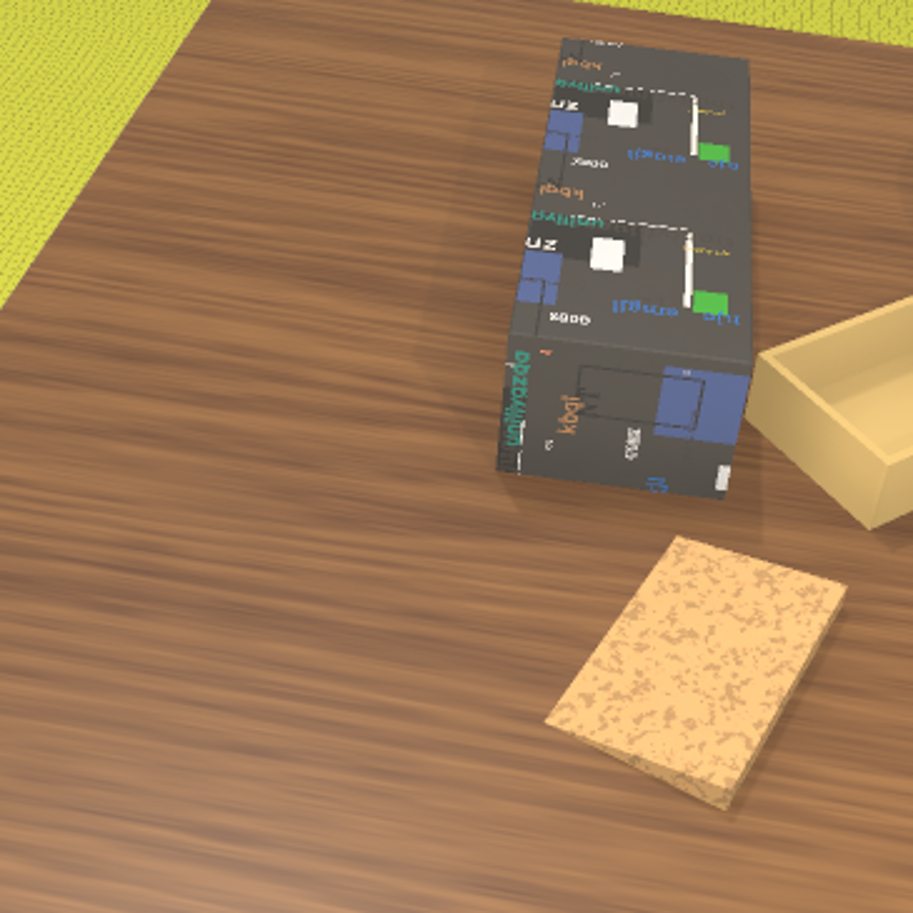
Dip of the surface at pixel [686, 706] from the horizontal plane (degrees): 10
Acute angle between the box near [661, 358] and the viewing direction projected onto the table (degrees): 5
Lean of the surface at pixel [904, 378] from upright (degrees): 90
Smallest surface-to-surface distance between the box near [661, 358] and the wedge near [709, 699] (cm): 2
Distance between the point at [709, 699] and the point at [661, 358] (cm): 13
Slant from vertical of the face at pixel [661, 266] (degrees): 90
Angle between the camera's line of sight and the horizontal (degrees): 42
